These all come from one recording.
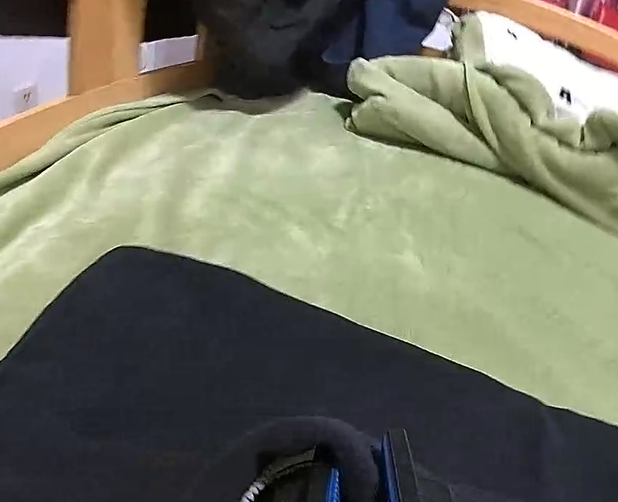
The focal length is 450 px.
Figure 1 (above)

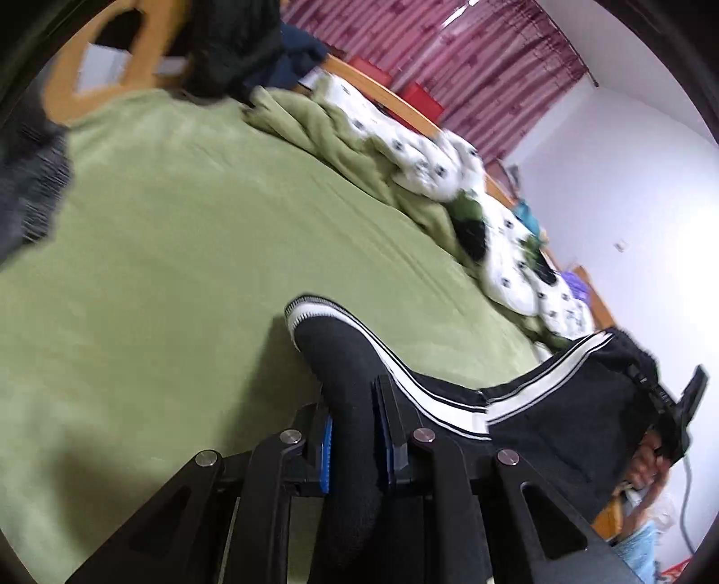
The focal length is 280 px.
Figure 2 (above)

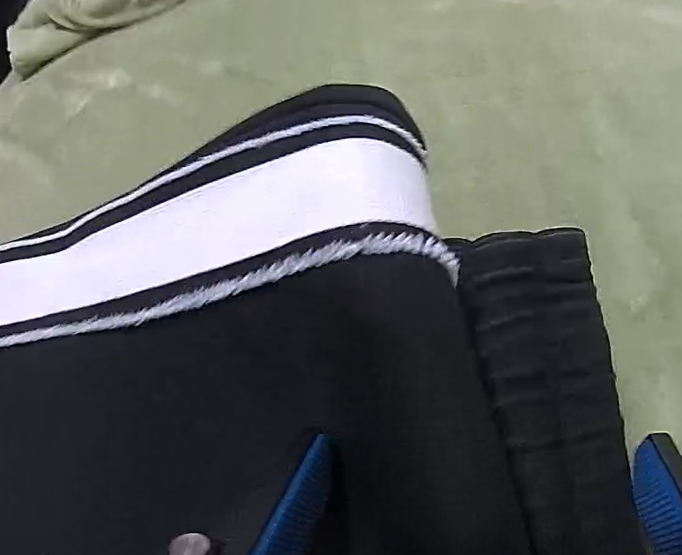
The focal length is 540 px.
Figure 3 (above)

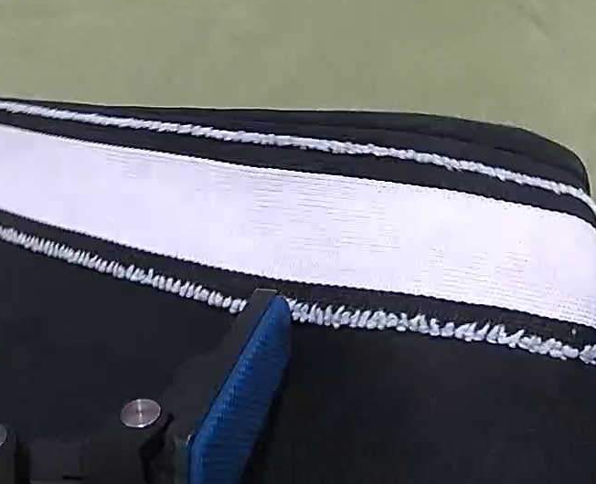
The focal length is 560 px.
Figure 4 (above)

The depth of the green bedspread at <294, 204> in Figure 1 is 14.6 inches.
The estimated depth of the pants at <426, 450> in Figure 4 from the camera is 3.6 inches.
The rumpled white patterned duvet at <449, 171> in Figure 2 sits 24.2 inches from the camera.
